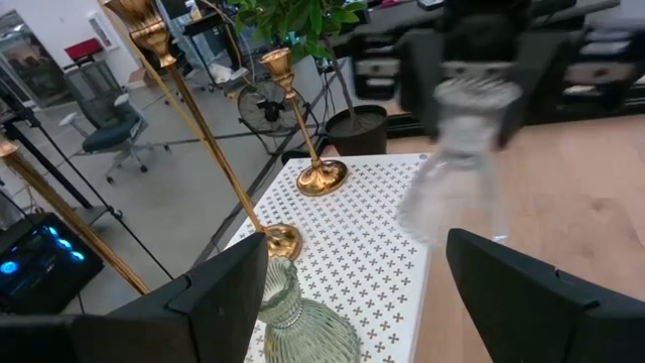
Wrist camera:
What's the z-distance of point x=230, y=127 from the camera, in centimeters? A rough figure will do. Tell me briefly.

Around 338 centimeters.

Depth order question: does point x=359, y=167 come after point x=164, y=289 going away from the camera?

Yes

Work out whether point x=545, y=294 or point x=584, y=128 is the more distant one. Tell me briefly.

Point x=584, y=128 is further away.

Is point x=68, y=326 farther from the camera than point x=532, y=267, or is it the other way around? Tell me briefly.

Point x=532, y=267, I'd say.

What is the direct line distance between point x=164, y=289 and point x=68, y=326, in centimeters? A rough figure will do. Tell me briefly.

Best guess: 3 centimeters.

